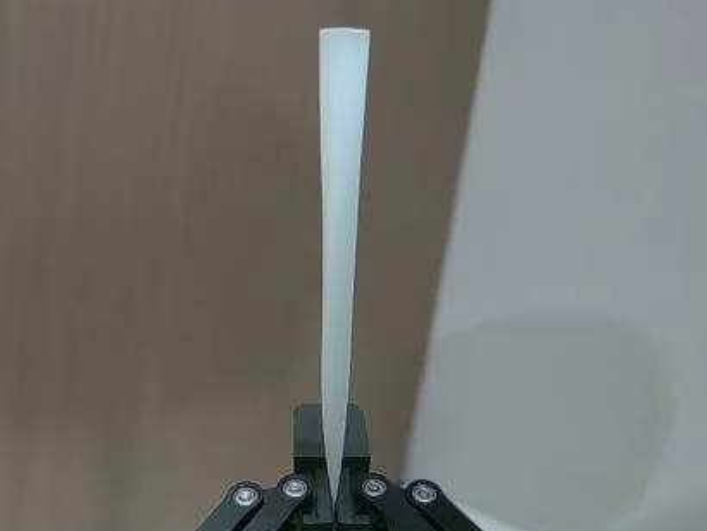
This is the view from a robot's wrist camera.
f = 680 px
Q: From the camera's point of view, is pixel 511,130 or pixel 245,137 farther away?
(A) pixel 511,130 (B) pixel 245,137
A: A
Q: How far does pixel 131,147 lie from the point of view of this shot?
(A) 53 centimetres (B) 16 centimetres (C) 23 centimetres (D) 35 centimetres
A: D
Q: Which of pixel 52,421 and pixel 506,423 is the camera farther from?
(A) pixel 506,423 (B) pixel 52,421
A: A
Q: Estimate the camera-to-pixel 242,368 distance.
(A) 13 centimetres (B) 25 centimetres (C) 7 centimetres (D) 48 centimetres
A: D
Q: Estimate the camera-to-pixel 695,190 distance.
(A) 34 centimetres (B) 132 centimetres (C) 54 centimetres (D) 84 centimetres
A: C
